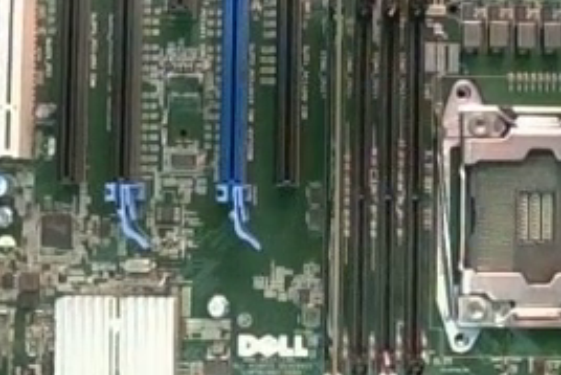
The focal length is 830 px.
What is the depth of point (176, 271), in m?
0.317
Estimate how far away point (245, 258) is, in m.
0.318
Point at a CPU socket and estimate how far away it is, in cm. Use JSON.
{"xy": [541, 246], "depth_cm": 31.8}
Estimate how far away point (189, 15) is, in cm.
31.8
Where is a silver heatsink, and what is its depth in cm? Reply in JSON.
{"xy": [114, 340], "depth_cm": 30.7}
